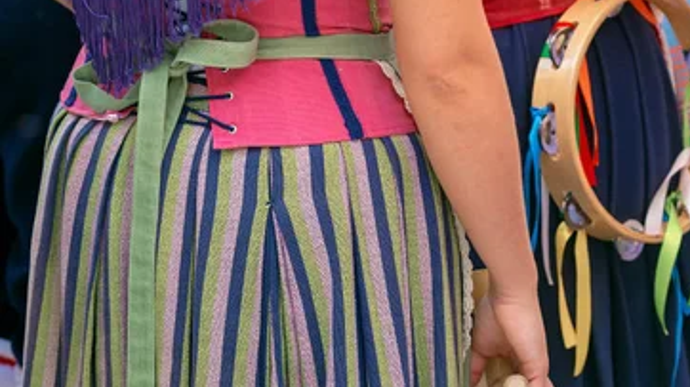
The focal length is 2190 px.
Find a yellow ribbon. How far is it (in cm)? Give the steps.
Position in the image: (582, 296)
Opposite edges: (565, 222), (580, 374)
Span in pixels = √((580 - 565)² + (374 - 222)²) = 153 px
True span ≈ 19.1 cm
Depth = focal length × true span / span in pixels = 2190 × 19.1 / 153 = 273.4 cm
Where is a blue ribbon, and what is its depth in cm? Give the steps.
Position in the image: (534, 176)
Opposite edges: (532, 246), (538, 109)
Span in pixels = √((538 - 532)² + (246 - 109)²) = 137 px
True span ≈ 17.0 cm
Depth = focal length × true span / span in pixels = 2190 × 17.0 / 137 = 271.8 cm
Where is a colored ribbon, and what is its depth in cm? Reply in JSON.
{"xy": [147, 216], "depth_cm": 227.9}
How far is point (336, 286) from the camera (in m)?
2.267
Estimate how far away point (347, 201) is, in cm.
226.9
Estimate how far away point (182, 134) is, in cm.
229.4
